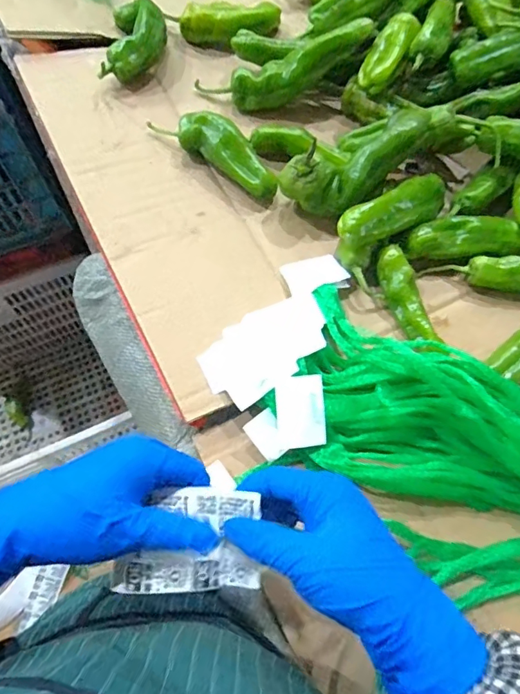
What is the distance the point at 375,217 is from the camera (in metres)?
0.475

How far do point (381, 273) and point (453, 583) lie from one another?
28.0cm

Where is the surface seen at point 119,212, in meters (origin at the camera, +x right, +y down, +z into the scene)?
(-0.144, -0.137, 0.513)

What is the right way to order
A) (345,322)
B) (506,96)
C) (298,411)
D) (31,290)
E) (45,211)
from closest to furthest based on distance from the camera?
1. (298,411)
2. (345,322)
3. (506,96)
4. (45,211)
5. (31,290)

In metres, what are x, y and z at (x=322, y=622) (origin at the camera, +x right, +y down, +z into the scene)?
(0.050, 0.218, 0.396)

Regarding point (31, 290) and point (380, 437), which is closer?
point (380, 437)

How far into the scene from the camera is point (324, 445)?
1.397 ft

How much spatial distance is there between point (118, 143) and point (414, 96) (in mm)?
346

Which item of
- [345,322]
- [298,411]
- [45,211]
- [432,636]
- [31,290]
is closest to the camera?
[432,636]

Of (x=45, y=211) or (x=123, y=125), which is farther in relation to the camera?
(x=45, y=211)

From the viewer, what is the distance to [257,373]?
0.434 metres

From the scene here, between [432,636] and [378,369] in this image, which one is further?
[378,369]

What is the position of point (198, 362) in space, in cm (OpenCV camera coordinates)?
(-5.5, 1.4, 45.3)

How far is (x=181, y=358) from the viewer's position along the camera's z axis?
0.452 meters

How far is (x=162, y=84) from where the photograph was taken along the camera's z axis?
61.9 centimetres

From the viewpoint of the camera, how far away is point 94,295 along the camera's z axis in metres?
0.518

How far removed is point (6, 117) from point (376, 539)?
831mm

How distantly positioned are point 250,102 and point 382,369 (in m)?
0.358

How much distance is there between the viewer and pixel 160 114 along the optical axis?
23.52 inches

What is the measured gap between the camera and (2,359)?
1300mm

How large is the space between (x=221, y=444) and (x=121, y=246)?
218 mm

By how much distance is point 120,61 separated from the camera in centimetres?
57.2

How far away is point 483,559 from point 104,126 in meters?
0.571
